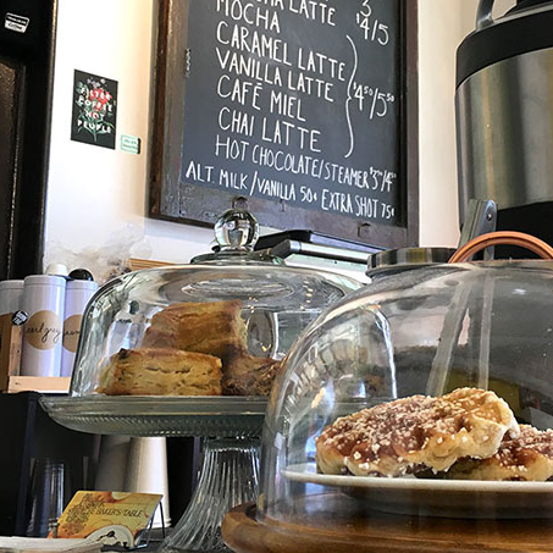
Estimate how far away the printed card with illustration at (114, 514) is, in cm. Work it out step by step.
Edge pixels: (58, 518), (152, 522)
True size ≈ 9.9 cm
Apparent size = √((152 - 58)² + (522 - 518)²) = 94 px
Focal length ≈ 880 px
Depth = focal length × true size / apparent size = 880 × 9.9 / 94 = 92.7 cm
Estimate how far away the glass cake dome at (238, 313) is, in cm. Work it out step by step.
Edge pixels: (103, 285), (360, 285)
True size ≈ 27.3 cm
Apparent size = 360 - 103 = 257 px
Depth = focal length × true size / apparent size = 880 × 27.3 / 257 = 93.5 cm
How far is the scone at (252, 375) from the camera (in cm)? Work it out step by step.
Edge pixels: (222, 372), (279, 372)
True size ≈ 5.6 cm
Apparent size = 279 - 222 = 57 px
Depth = focal length × true size / apparent size = 880 × 5.6 / 57 = 86.5 cm
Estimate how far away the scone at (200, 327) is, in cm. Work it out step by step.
Edge pixels: (145, 331), (246, 331)
True size ≈ 10.4 cm
Apparent size = 246 - 145 = 101 px
Depth = focal length × true size / apparent size = 880 × 10.4 / 101 = 90.6 cm
